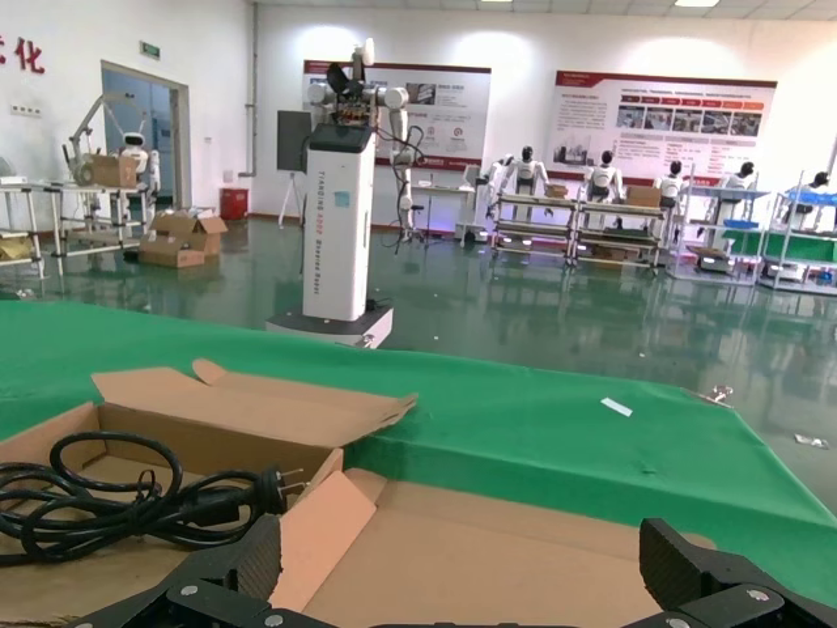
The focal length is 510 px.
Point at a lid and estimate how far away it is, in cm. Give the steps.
Position in the image: (315, 421)
Edge pixels: (98, 388), (386, 425)
Apparent span = sqrt((386 - 98)^2 + (425 - 388)^2) = 290 px
Physical span ≈ 29.8 cm
Distance = focal length * physical span / apparent span = 510 * 29.8 / 290 = 52.4 cm
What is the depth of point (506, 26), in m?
5.991
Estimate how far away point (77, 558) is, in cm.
36.1
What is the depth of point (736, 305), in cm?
462.6
